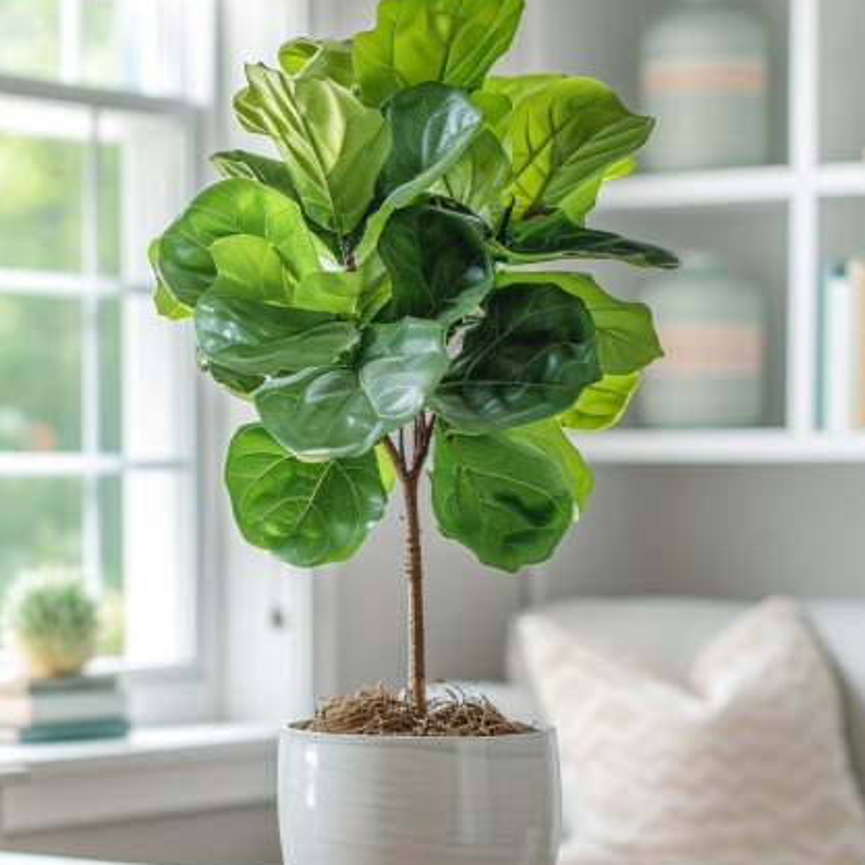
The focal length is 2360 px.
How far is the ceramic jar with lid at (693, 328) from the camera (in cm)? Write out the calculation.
Opposite edges: (700, 249), (700, 428)
Actual size ≈ 31.1 cm
Apparent size = 428 - 249 = 179 px
Distance = focal length · actual size / apparent size = 2360 · 31.1 / 179 = 410.0 cm
